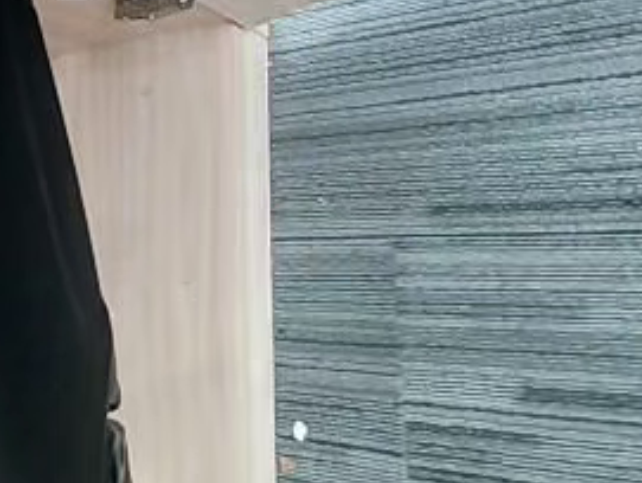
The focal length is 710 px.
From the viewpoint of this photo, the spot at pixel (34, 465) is 6.8 cm away.
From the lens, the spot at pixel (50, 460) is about 7.0 cm away.
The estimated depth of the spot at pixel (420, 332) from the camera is 66.7 cm.
